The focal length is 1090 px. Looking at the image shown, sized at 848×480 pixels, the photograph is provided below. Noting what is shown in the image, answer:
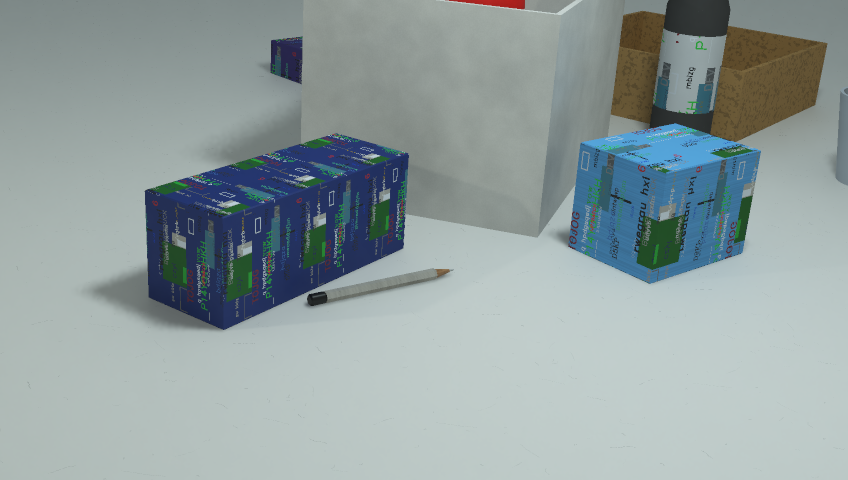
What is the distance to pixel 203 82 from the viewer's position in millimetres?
1214

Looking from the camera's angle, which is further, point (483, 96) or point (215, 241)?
point (483, 96)

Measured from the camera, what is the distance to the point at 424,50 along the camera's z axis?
81.2cm

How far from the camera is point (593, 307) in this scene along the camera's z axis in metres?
0.721

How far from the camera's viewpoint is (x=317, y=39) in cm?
83.8

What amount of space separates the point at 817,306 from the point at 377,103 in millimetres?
354

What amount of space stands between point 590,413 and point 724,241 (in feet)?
0.875

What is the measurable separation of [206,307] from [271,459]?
15.5 centimetres

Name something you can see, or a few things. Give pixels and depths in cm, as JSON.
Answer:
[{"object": "box", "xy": [662, 200], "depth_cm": 73.9}]

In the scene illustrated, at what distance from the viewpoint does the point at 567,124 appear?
2.853ft

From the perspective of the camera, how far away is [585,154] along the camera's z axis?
2.579 feet

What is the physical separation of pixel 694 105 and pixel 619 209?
0.325 metres

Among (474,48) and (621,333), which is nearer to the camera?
(621,333)

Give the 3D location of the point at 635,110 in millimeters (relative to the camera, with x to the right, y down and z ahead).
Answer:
(228, -139, 1170)

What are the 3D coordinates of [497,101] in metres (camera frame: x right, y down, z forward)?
(0.055, -0.103, 0.807)

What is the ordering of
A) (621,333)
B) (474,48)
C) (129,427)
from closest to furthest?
(129,427), (621,333), (474,48)

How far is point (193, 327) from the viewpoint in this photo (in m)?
0.660

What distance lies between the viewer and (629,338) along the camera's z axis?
681 mm
